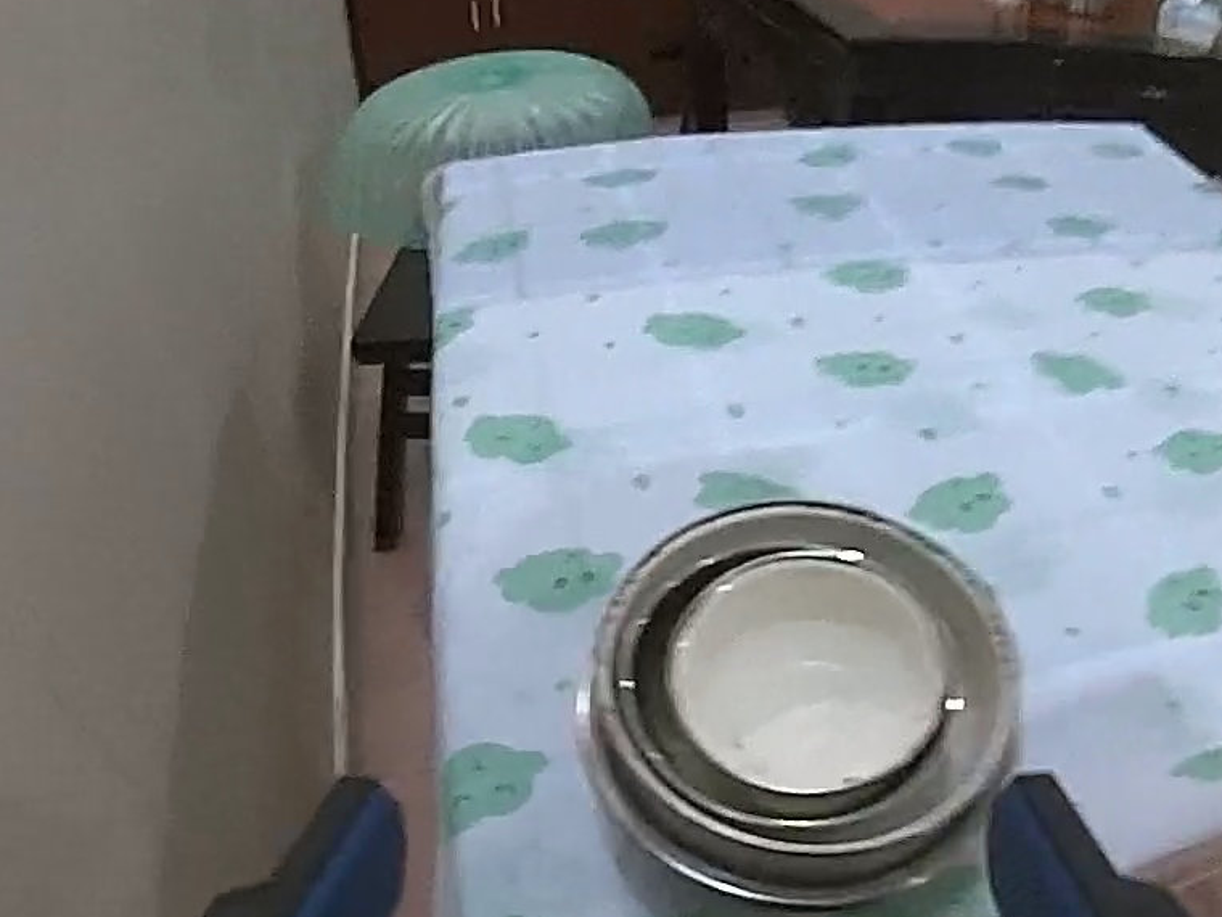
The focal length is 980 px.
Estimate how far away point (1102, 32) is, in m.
1.281
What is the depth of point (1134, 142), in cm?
99.0
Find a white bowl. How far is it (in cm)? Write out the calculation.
Pixel: (803, 666)
Edge pixels: (666, 675), (944, 675)
Span in pixels = 944 - 666 = 278 px
Physical span ≈ 10.6 cm
Distance from the camera = focal length · physical span / span in pixels = 980 · 10.6 / 278 = 37.4 cm
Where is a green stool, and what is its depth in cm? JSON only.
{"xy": [438, 115], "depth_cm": 144.9}
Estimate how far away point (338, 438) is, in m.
1.638
